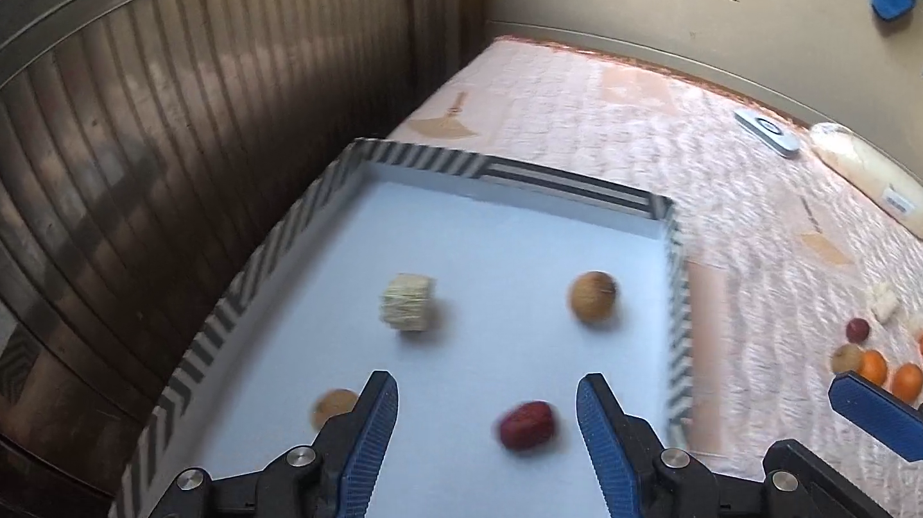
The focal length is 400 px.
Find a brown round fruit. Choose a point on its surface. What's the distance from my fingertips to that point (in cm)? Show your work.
Where the fingertips would meet: pixel (484, 391), depth ≈ 13.1 cm
Brown round fruit: pixel (592, 298), depth ≈ 19.2 cm
Ahead = object depth − fingertip depth = 19.2 − 13.1 = 6.1 cm
Right of the fingertips ≈ 5.3 cm
Down from the fingertips ≈ -3.0 cm
Straight-line distance = √(ahead² + right² + down²) = √(6.1² + 5.3² + (-3.0)²) = 8.6 cm
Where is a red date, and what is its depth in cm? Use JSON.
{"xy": [525, 426], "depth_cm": 15.6}
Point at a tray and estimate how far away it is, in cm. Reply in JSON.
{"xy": [337, 203], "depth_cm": 25.0}
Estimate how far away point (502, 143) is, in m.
0.325
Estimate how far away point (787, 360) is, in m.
0.196
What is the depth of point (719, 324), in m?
0.213
